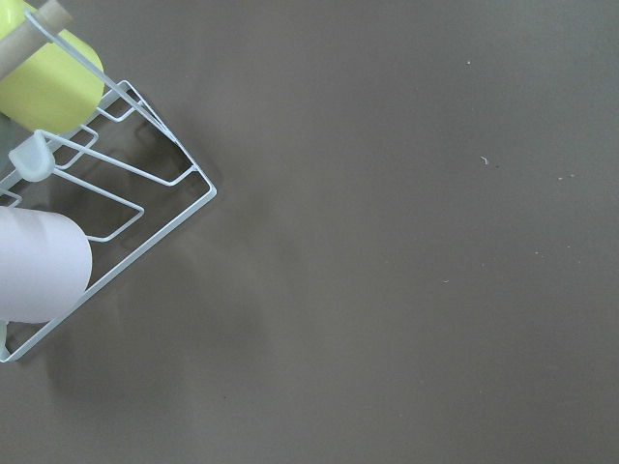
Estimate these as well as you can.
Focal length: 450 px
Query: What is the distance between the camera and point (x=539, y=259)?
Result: 35.3 centimeters.
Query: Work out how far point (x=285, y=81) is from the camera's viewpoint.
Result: 39.5 centimeters.
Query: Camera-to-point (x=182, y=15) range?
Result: 41.5 centimeters.
